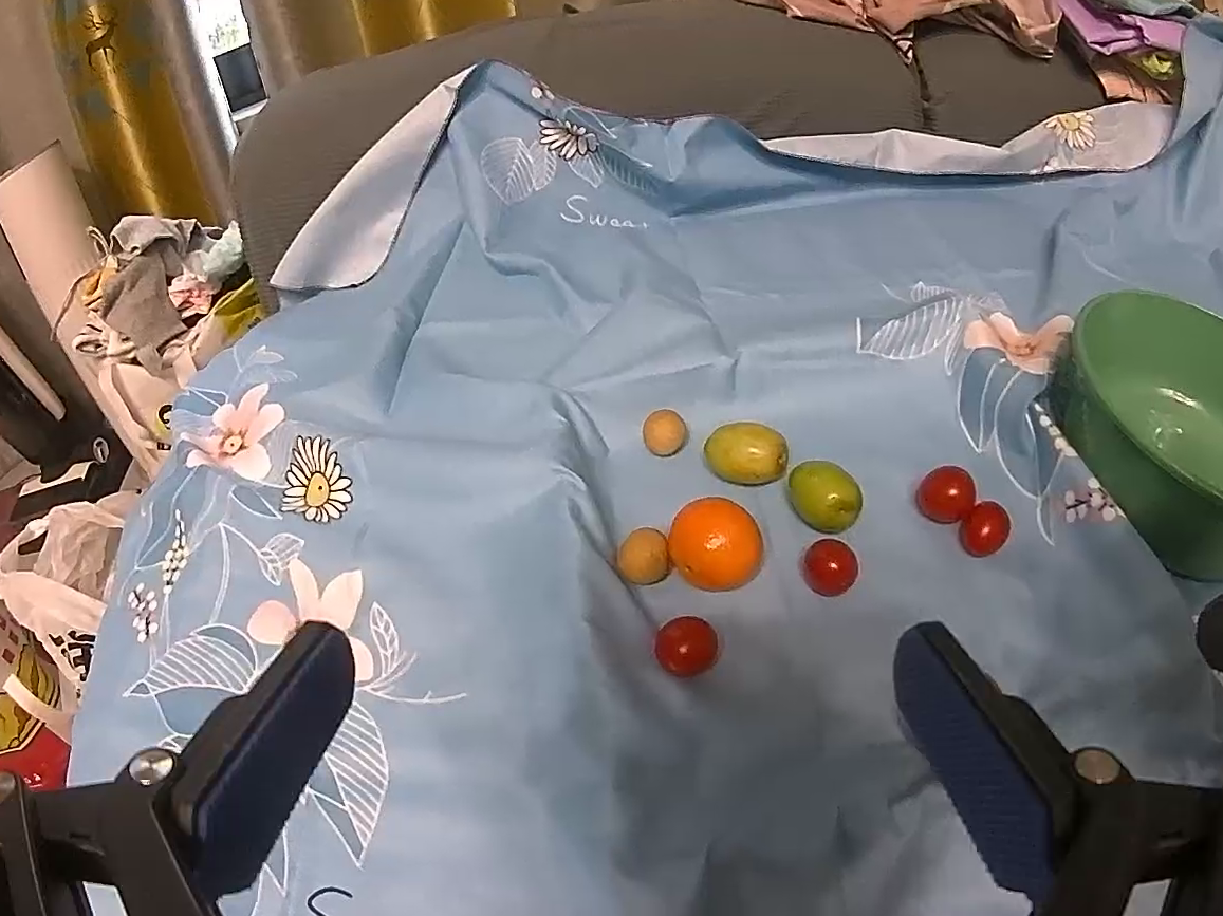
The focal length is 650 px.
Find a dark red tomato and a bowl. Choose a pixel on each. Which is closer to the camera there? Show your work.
Dark red tomato: pixel (685, 647), depth ≈ 27.1 cm
Bowl: pixel (1190, 423), depth ≈ 33.2 cm
Compare the depths: 27.1 < 33.2
Closer: dark red tomato
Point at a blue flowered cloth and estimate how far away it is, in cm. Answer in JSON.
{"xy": [562, 880], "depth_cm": 21.2}
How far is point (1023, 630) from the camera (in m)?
0.266
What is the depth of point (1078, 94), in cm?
56.8
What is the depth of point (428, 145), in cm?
54.7
